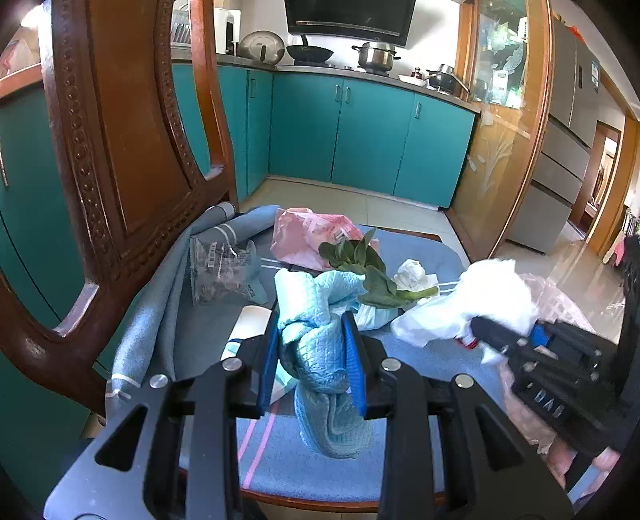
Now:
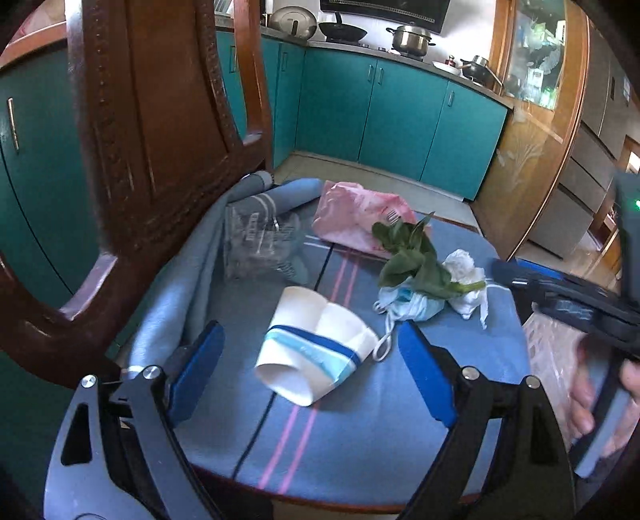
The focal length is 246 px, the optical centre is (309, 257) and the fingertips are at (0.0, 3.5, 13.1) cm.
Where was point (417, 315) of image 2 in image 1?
[365, 324]
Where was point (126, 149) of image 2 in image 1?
[100, 193]
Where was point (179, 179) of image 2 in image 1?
[149, 216]
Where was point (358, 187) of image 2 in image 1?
[307, 211]
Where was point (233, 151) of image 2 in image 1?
[195, 187]
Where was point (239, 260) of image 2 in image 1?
[204, 285]
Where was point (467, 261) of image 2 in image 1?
[417, 269]
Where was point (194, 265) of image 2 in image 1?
[163, 291]
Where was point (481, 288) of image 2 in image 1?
[433, 293]
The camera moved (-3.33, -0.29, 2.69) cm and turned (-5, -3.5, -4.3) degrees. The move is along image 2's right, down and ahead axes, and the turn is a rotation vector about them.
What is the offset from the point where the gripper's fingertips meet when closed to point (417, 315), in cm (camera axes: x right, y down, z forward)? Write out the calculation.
Match in image 1: (365, 324)
Lens distortion: too large to triangulate
Estimated depth: about 21.0 cm
Right of the camera: about 10.0 cm
Down from the camera: about 5.4 cm
Offset = (right, down, depth) - fingertips = (10.0, 5.4, 21.0) - (0.0, 3.5, 13.1) = (10.0, 1.9, 7.9) cm
Between the fingers? no
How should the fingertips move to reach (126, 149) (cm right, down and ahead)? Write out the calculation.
Match in image 1: (100, 193)
Lens distortion: too large to triangulate
Estimated depth: about 12.4 cm
Right of the camera: about -12.9 cm
Down from the camera: about -7.6 cm
Offset = (right, down, depth) - fingertips = (-12.9, -7.6, 12.4) - (0.0, 3.5, 13.1) = (-12.9, -11.1, -0.7) cm
Between the fingers? no
